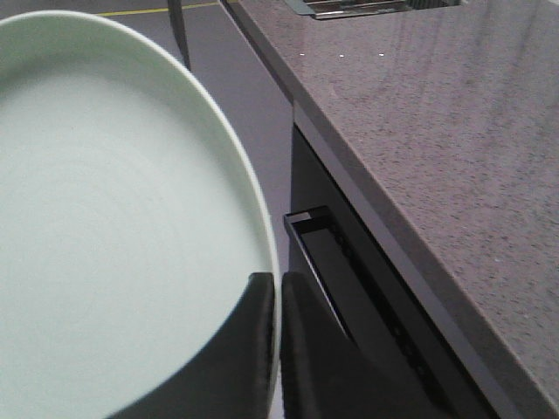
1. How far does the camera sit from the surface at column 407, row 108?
58.1 cm from the camera.
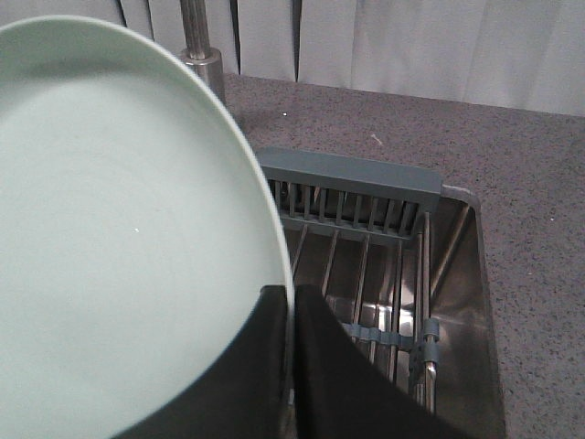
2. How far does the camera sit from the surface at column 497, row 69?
54.4 cm from the camera.
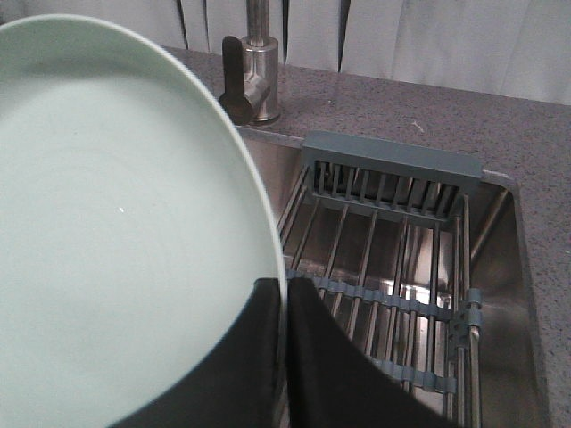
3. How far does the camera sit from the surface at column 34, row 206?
16.5 cm from the camera.
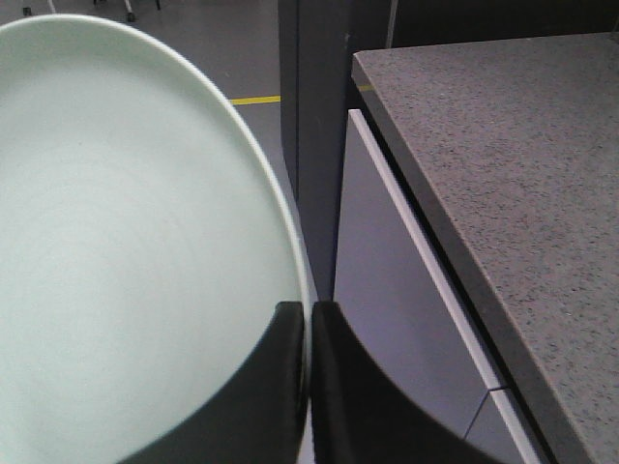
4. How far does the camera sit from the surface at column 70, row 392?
15.7 cm from the camera.
